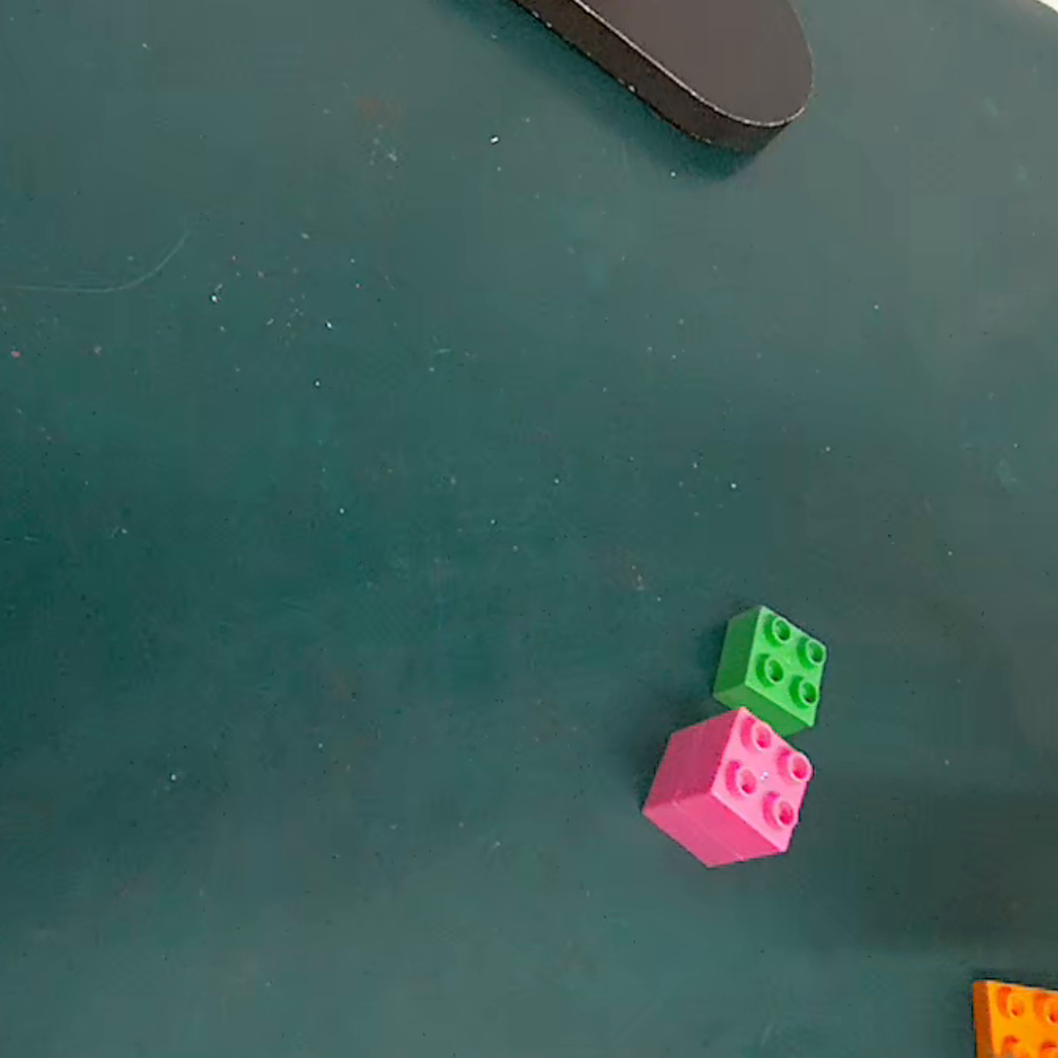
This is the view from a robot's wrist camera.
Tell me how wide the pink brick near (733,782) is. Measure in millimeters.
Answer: I'd put it at 44 mm.
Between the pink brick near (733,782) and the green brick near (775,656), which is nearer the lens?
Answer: Closer: the pink brick
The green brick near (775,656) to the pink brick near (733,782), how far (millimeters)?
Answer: Around 63 mm, point to point.
